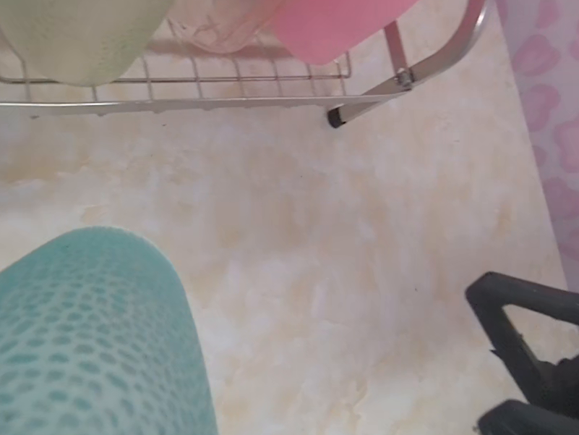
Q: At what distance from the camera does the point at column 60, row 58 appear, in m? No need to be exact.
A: 0.21 m
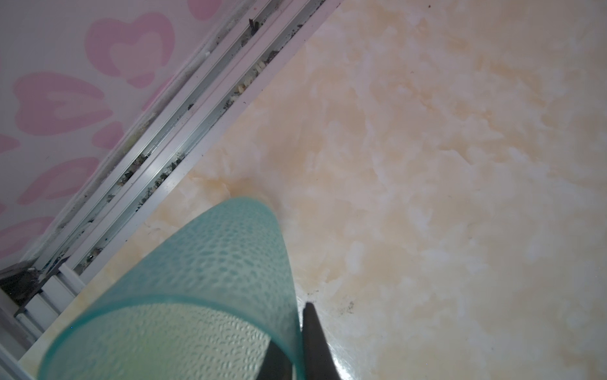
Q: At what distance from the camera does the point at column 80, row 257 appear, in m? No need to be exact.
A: 0.21 m
